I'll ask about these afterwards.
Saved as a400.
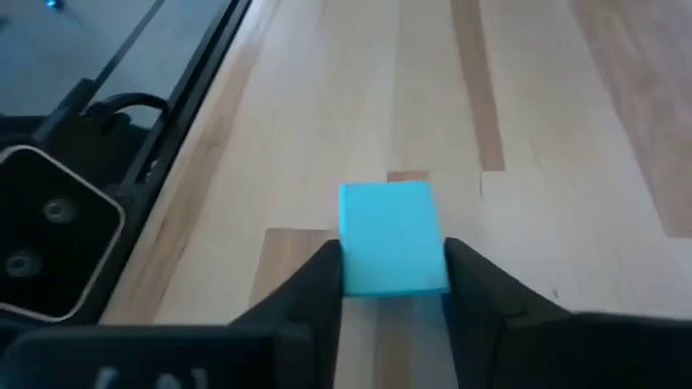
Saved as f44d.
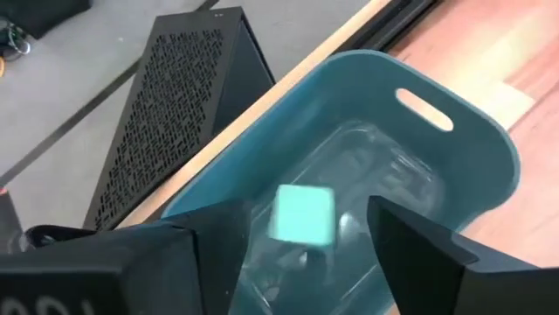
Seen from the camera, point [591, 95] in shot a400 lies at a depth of 16 centimetres.
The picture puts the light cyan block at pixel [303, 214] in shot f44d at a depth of 15 centimetres.
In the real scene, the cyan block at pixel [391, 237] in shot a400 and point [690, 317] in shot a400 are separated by 9 centimetres, point to point.
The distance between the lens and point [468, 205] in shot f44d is 14 centimetres.
